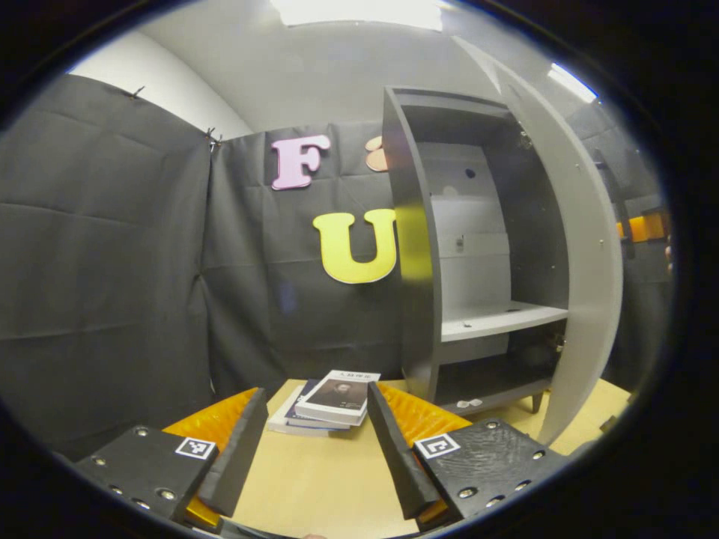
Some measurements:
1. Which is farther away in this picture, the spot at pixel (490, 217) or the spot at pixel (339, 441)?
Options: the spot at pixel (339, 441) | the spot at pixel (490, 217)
the spot at pixel (490, 217)
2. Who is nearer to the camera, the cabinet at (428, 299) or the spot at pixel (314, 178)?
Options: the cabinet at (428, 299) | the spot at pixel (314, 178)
the cabinet at (428, 299)
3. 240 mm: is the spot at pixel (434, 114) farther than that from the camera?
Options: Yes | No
Yes
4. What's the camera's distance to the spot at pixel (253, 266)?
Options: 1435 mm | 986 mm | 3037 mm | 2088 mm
986 mm
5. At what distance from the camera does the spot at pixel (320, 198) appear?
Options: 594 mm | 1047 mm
1047 mm
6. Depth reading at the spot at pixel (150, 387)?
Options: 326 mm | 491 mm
491 mm
